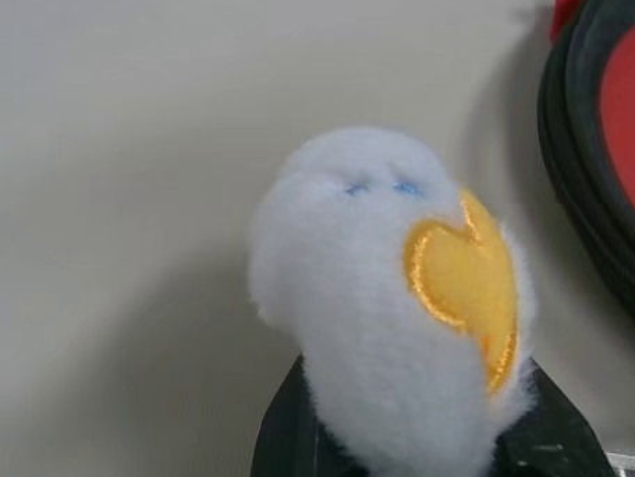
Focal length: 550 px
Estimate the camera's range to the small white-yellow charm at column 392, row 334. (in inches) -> Approximately 2.3 in.
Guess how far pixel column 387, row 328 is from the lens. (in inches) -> Approximately 2.3 in.
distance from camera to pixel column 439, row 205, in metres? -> The camera is 0.071 m from pixel column 439, row 205.
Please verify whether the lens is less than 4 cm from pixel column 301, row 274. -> No
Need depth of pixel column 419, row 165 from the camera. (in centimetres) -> I'd say 7.5 cm.
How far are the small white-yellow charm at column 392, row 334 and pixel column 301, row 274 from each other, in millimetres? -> About 13 mm.
